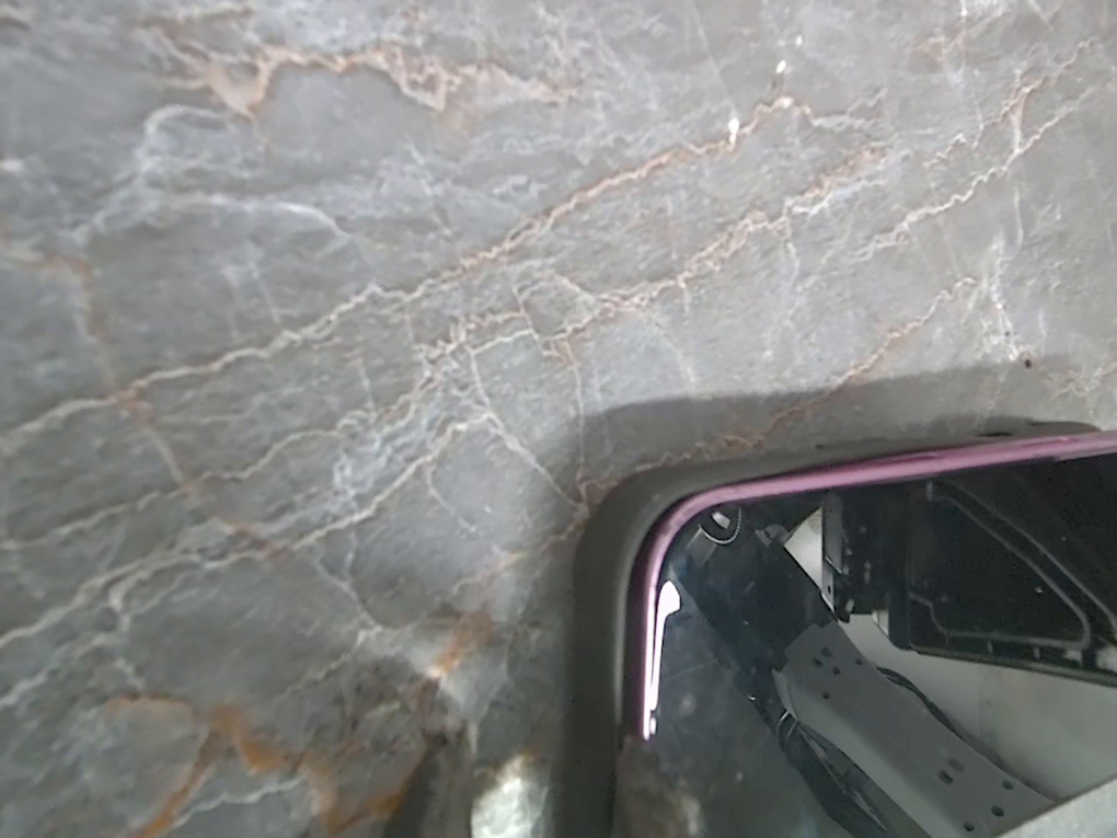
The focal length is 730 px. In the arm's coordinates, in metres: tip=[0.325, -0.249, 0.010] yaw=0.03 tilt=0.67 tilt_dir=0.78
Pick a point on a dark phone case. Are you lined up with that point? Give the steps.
Dark phone case: at (596, 668)
Where the gripper would land if lowered vertically: (491, 740)
Gap right in the picture ≈ 0.013 m
Gap up in the picture ≈ 0.009 m
Picture right, in the arm's axes = (cos(yaw), sin(yaw)) = (cos(0.03), sin(0.03)) = (1.000, 0.030)
Picture up, in the arm's axes = (-sin(yaw), cos(yaw)) = (-0.030, 1.000)
Move = gap right × picture right + gap up × picture up = 0.013 × (1.000, 0.030) + 0.009 × (-0.030, 1.000) = (0.013, 0.009) m
New position = tip + move = (0.325, -0.249) + (0.013, 0.009) = (0.338, -0.240) m
Length of the move = √(0.013² + 0.009²) = 0.016 m
Lined up (within 0.02 m)? 0.016 < 0.02, so yes
